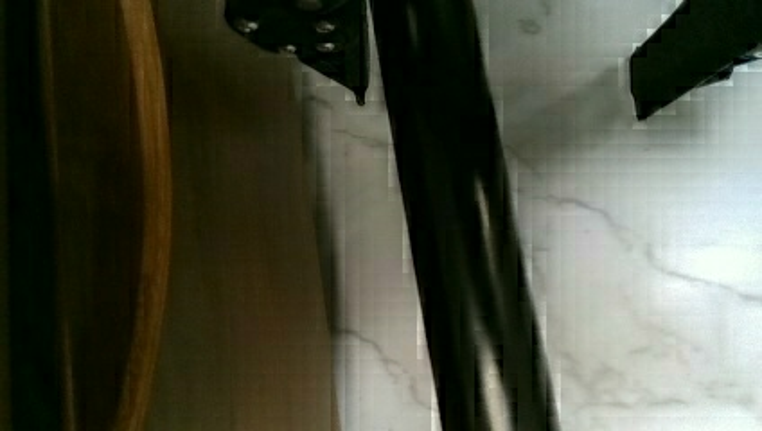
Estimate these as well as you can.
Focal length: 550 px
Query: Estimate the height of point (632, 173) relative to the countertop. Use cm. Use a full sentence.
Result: Point (632, 173) is 0.0 cm above the countertop.
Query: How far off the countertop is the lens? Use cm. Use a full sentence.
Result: The lens's height over the countertop is 18.8 cm.
